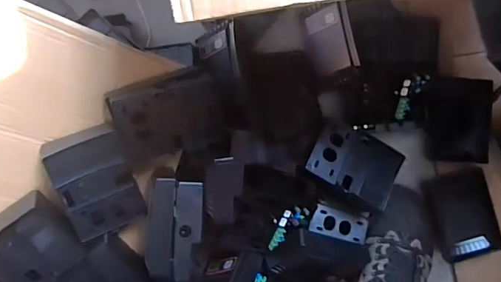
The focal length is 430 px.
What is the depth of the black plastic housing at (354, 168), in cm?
58.4
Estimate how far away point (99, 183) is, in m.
0.512
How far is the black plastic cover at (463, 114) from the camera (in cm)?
64.1
